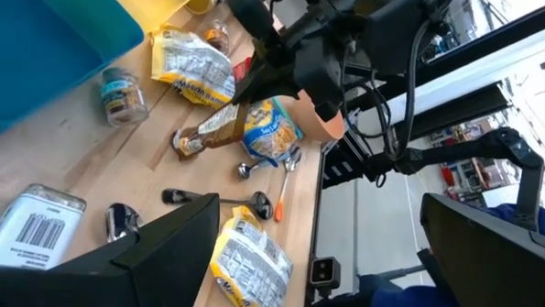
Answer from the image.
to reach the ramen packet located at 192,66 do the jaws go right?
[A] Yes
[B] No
B
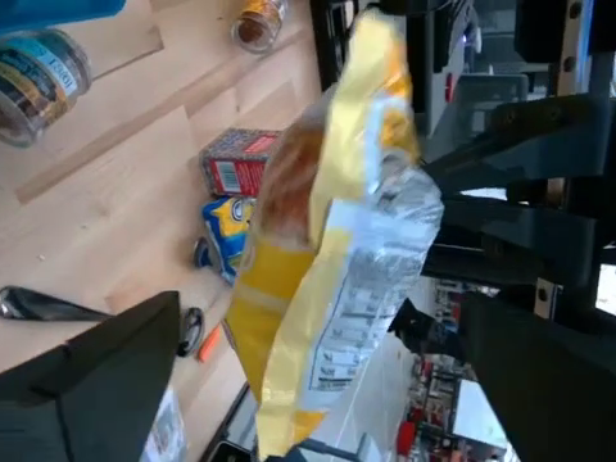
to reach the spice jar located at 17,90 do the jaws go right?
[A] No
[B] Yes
A
